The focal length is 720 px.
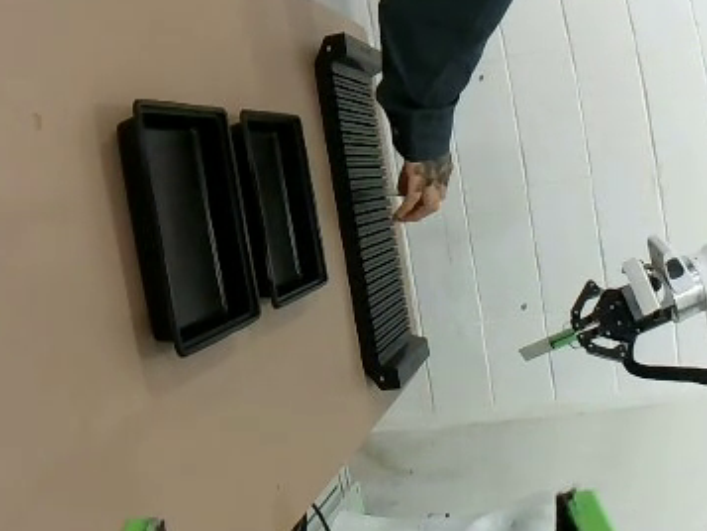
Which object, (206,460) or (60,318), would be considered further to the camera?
(206,460)

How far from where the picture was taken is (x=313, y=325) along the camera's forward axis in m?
0.816

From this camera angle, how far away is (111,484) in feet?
1.491

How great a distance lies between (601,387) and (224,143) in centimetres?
172.2

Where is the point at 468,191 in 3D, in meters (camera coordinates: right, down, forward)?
(0.339, -0.221, 2.099)

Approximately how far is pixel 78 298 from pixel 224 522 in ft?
0.803

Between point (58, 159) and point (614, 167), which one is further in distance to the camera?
point (614, 167)

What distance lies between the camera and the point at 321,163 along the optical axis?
894mm

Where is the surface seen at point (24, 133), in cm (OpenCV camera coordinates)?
(-20.8, -8.4, 41.7)

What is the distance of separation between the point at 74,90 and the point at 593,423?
185.6 cm

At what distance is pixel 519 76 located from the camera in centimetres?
201.3

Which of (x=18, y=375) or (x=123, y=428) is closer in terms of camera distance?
(x=18, y=375)

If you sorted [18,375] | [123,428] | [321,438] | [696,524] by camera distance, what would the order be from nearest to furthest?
[18,375] < [123,428] < [321,438] < [696,524]

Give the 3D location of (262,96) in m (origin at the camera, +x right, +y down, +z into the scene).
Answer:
(-0.098, -0.182, 0.753)

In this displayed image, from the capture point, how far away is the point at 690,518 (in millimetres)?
1904

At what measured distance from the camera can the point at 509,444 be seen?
2.072m

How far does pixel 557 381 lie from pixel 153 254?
5.810 ft

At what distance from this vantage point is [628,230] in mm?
1969

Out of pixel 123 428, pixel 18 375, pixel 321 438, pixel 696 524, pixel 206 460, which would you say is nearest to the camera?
pixel 18 375

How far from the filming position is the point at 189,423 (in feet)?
1.825

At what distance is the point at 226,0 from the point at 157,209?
0.297 metres

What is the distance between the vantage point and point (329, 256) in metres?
0.886

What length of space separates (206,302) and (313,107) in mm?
374
